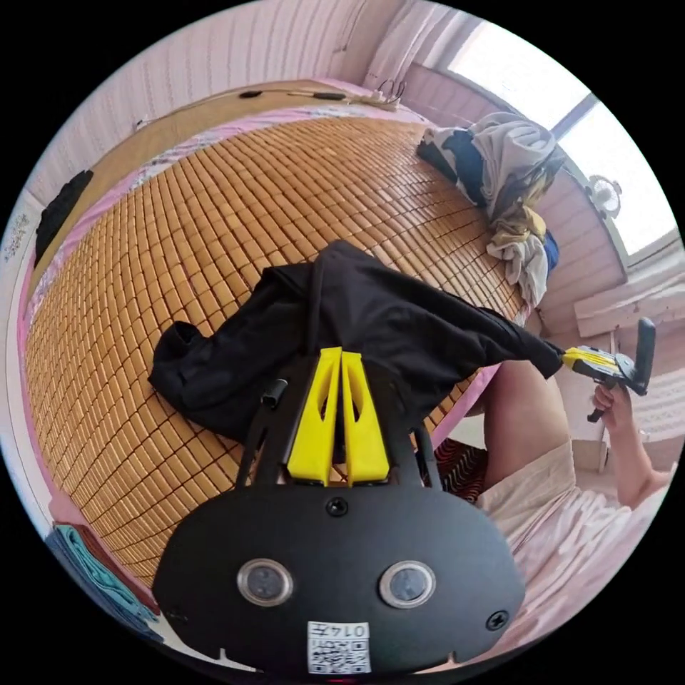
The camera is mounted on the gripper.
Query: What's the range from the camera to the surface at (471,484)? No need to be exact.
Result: about 30 centimeters
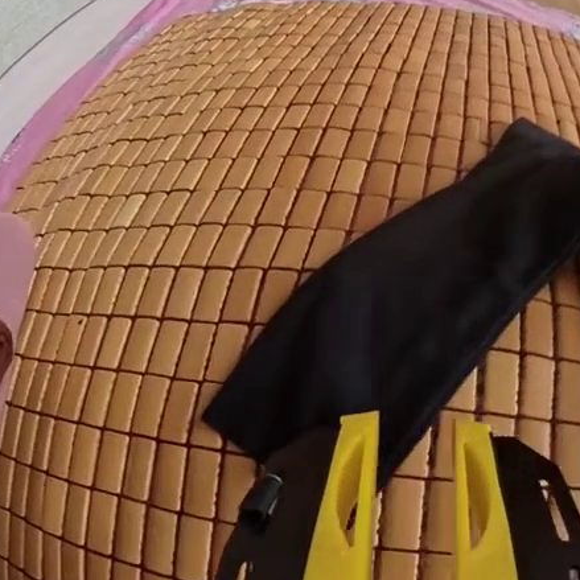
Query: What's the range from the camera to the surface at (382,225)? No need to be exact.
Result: about 28 centimeters
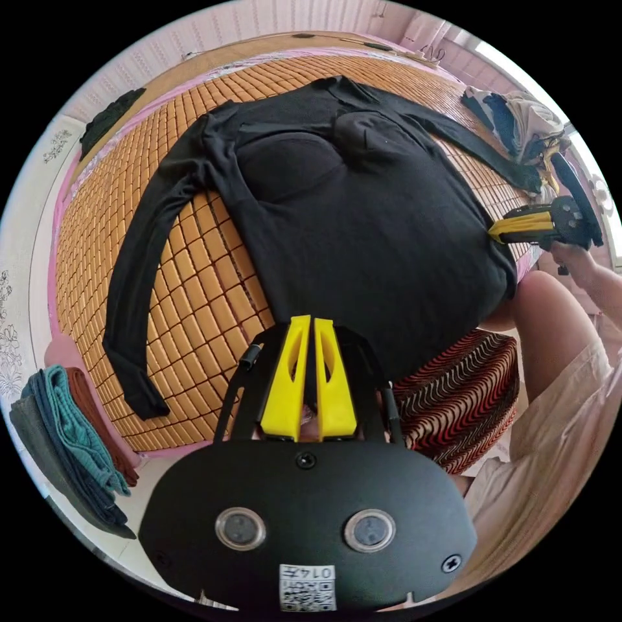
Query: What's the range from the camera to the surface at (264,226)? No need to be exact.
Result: about 20 centimeters
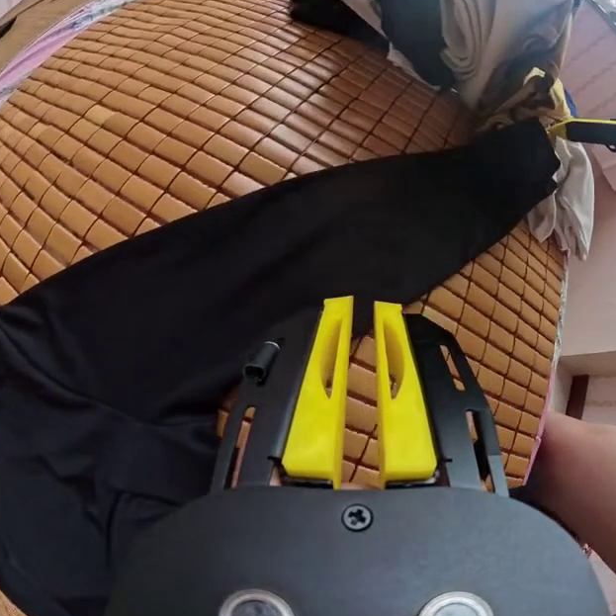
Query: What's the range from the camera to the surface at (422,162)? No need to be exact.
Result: about 28 centimeters
